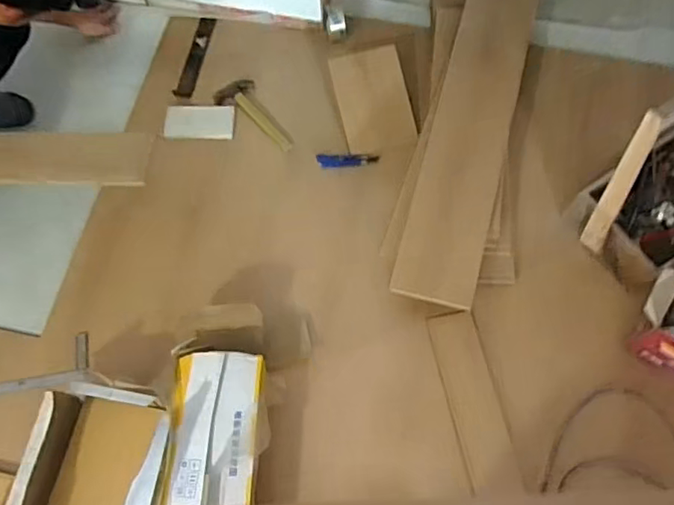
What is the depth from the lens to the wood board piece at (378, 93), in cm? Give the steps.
Opposite edges: (360, 50), (386, 154)
True span across the line of sight ≈ 30.1 cm
Apparent span = sqrt((386 - 360)^2 + (154 - 50)^2) = 107 px
Focal length ≈ 540 px
Depth = focal length * true span / apparent span = 540 * 30.1 / 107 = 151.9 cm
